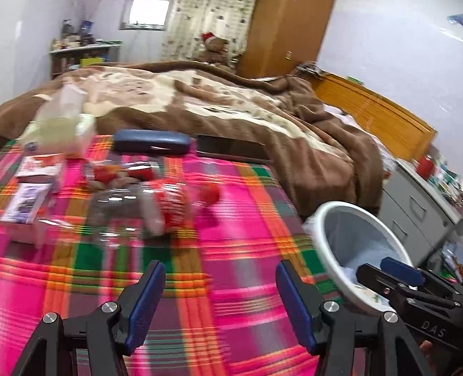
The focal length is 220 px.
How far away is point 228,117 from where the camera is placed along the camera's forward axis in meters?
0.712

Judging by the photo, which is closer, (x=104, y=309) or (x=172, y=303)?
(x=104, y=309)

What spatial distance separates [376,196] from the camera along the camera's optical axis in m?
0.809

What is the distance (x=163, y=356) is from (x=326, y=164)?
2.554 ft

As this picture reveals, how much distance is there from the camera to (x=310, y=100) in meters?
1.286

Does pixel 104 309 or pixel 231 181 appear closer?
pixel 104 309

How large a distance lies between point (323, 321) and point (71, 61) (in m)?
2.659

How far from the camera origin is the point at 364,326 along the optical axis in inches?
2.43

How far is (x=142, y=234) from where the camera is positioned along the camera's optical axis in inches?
8.84

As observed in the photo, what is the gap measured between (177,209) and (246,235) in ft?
0.325

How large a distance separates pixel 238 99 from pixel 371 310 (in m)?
0.920

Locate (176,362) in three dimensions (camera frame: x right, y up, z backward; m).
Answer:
(-0.043, -0.138, -0.129)

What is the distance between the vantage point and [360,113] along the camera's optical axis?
128.9 cm

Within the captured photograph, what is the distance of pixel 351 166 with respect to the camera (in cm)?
78.6

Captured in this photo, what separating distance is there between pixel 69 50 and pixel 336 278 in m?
2.623

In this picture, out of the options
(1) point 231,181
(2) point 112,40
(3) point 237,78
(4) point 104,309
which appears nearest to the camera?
(4) point 104,309

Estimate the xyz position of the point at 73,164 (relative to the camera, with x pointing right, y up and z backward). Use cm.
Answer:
(-25.5, 4.3, -28.7)

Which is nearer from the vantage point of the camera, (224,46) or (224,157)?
(224,157)

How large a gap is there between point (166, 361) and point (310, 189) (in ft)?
2.229

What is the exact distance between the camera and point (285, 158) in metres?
0.690

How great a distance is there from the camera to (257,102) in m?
1.175

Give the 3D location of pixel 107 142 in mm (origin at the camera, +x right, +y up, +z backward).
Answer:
(-231, 89, -358)

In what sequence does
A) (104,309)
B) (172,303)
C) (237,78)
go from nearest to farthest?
(104,309)
(172,303)
(237,78)
